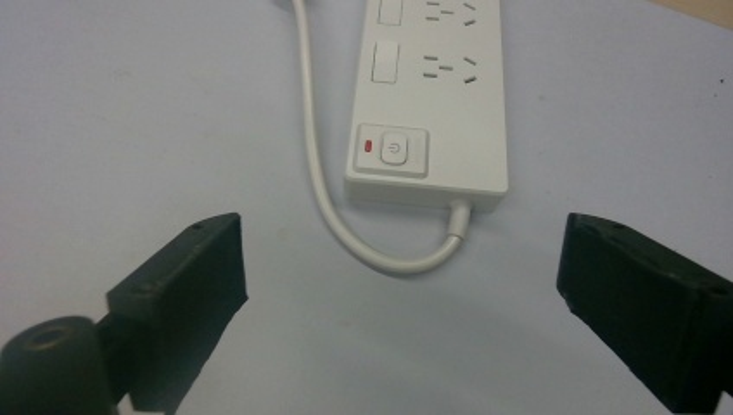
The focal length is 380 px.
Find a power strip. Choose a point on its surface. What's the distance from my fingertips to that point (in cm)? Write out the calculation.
Where the fingertips would meet: pixel (395, 229), depth ~ 11.2 cm
Power strip: pixel (429, 128), depth ~ 20.1 cm
Forward = object depth - fingertip depth = 20.1 - 11.2 = 8.9 cm
Right of the fingertips ~ 2.5 cm
Down from the fingertips ~ -4.8 cm
Straight-line distance = sqrt(forward**2 + right**2 + down**2) = sqrt(8.9**2 + 2.5**2 + (-4.8)**2) = 10.4 cm
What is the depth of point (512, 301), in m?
0.194
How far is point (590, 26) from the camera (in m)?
0.264
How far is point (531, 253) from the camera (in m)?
0.204
